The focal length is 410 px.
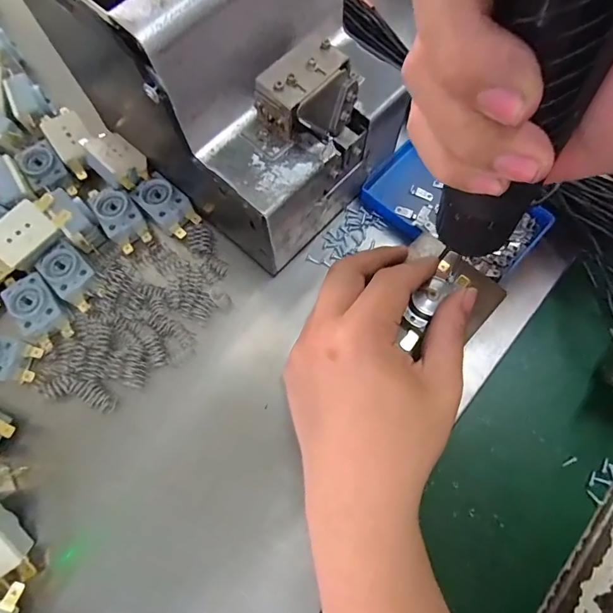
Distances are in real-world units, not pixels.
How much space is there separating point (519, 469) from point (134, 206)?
1.009 feet

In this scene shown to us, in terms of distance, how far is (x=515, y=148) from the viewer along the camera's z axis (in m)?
0.115

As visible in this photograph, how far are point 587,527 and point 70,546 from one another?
1.035 ft

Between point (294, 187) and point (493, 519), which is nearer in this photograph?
point (294, 187)

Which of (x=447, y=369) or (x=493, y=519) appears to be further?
(x=493, y=519)

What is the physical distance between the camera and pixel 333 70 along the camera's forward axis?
205mm

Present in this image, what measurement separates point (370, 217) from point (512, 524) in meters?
0.219

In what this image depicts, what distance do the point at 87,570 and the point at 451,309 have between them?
0.264 m

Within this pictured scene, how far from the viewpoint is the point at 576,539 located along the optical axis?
25.1 centimetres

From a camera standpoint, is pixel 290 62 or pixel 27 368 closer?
pixel 290 62

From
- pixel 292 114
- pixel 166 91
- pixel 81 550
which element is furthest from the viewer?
pixel 81 550

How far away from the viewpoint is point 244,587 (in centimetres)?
30.3

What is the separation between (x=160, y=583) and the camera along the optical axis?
0.883 ft

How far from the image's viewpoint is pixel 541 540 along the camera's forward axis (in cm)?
25.3

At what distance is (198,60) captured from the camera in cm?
18.4

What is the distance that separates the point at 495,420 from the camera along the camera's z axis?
26.8 cm

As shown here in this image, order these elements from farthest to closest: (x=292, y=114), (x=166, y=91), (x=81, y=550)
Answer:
1. (x=81, y=550)
2. (x=292, y=114)
3. (x=166, y=91)

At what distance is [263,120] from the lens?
221mm

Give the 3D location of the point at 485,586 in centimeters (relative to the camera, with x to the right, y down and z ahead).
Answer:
(10.6, 16.5, 24.2)

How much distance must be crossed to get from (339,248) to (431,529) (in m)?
0.187

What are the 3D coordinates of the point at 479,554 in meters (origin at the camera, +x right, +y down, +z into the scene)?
(0.104, 0.149, 0.248)

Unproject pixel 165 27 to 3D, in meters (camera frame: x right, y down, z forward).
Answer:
(-0.056, -0.111, 0.164)

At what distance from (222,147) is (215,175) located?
0.016 metres
